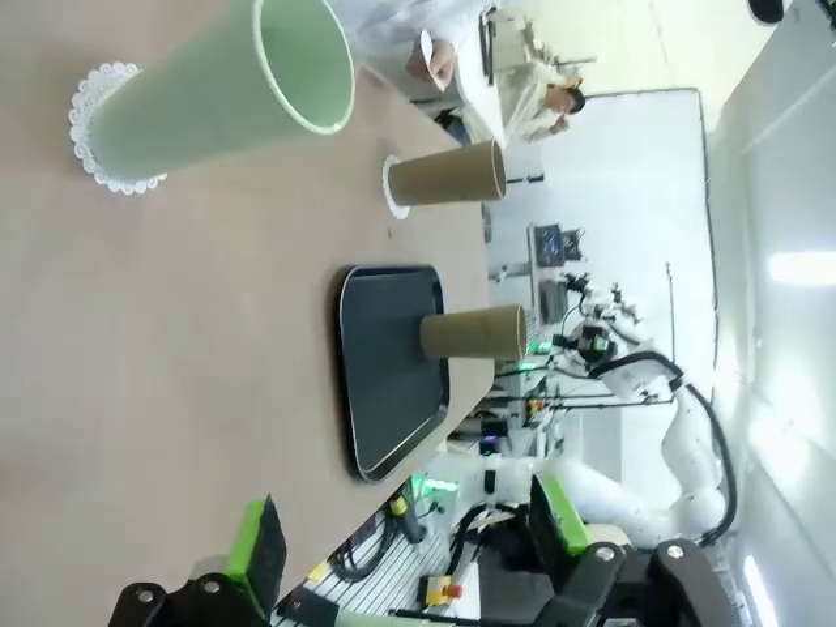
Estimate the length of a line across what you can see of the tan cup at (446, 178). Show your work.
True size ≈ 7.0 cm
Opposite edges: (443, 153), (449, 201)
Size in pixels = √((449 − 443)² + (201 − 153)²) = 48 px
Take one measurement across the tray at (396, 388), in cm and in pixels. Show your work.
True size ≈ 26.3 cm
Opposite edges: (384, 267), (400, 459)
Size in pixels = √((400 − 384)² + (459 − 267)²) = 193 px
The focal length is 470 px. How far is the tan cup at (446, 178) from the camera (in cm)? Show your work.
Depth = focal length × true size ÷ size in pixels = 470 × 7.0 ÷ 48 = 68.5 cm
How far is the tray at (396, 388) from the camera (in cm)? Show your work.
Depth = focal length × true size ÷ size in pixels = 470 × 26.3 ÷ 193 = 64.0 cm
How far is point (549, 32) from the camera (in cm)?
403.9
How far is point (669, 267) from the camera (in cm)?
325.2
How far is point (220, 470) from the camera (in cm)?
34.0
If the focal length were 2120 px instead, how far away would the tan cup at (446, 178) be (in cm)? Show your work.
Depth = focal length × true size ÷ size in pixels = 2120 × 7.0 ÷ 48 = 309.2 cm
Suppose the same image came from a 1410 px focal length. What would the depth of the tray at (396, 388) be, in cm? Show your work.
Depth = focal length × true size ÷ size in pixels = 1410 × 26.3 ÷ 193 = 192.1 cm
